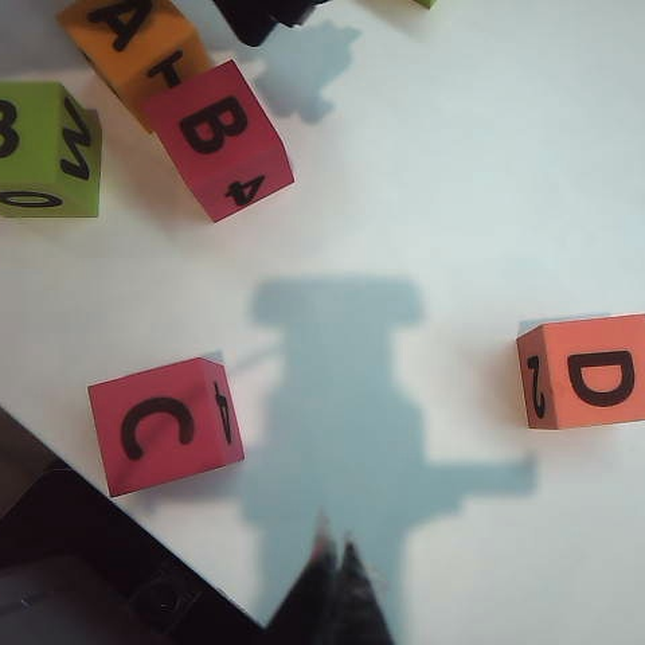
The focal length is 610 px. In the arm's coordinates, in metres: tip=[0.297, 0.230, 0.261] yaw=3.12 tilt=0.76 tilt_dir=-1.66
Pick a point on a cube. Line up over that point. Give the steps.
Cube: pixel (131, 45)
Going straight down, the gripper lands at: (352, 481)
Offset right in the image: about -0.116 m
Offset up in the image: about 0.209 m
Image right, in the arm's axes = (cos(yaw), sin(yaw)) = (cos(3.12), sin(3.12)) = (-1.000, 0.022)
Image up, in the arm's axes = (-sin(yaw), cos(yaw)) = (-0.022, -1.000)
Move = offset right * image right + offset up * image up = -0.116 * (-1.000, 0.022) + 0.209 * (-0.022, -1.000) = (0.111, -0.212) m
New position = tip + move = (0.297, 0.230) + (0.111, -0.212) = (0.408, 0.018) m
Length of the move = sqrt(0.111^2 + (-0.212)^2) = 0.239 m
Lined up already (within 0.02 m)? 0.239 >= 0.02, so no
